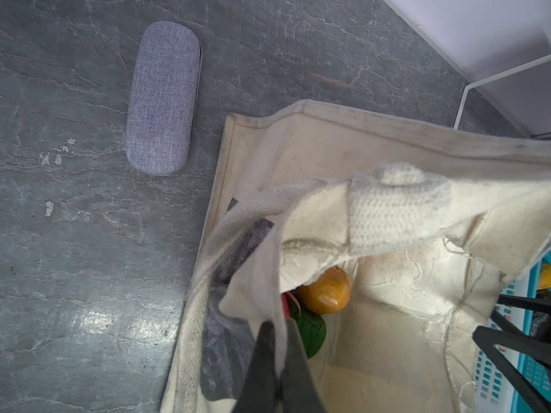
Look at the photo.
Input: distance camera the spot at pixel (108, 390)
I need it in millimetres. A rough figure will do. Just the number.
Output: 259
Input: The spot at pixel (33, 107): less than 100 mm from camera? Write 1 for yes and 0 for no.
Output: 0
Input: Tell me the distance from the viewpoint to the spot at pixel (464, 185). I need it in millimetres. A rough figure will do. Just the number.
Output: 80
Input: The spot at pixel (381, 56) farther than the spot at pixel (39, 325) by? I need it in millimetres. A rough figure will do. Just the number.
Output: 181
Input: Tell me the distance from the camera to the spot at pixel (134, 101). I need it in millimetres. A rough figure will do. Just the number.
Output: 240
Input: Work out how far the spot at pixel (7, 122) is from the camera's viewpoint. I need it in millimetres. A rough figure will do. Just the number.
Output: 222
